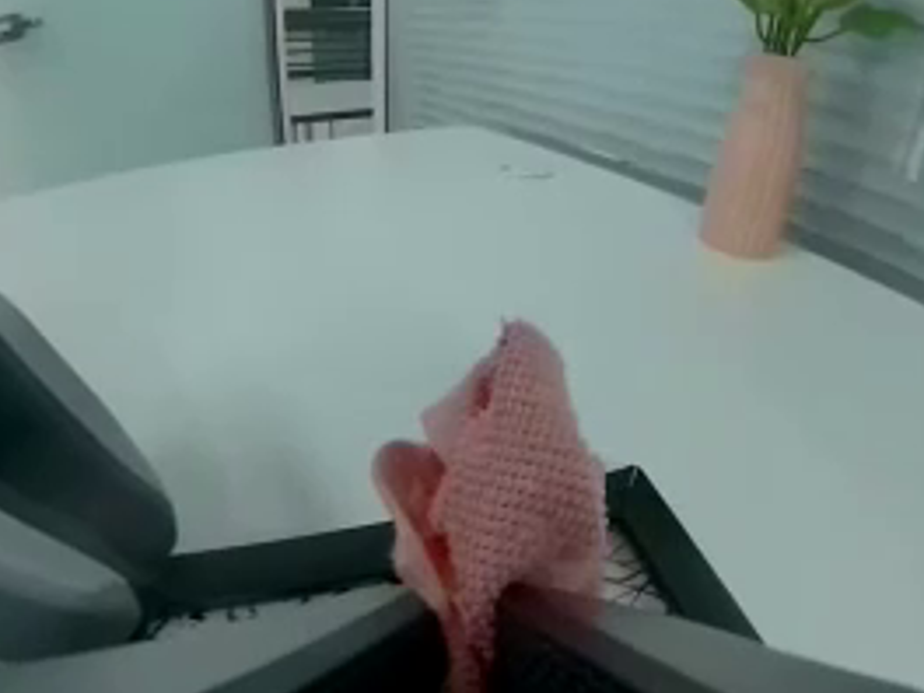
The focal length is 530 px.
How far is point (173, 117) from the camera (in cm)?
141.5
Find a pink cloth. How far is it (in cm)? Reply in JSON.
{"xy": [502, 502], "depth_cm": 10.3}
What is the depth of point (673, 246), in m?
0.33
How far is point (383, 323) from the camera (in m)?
0.24
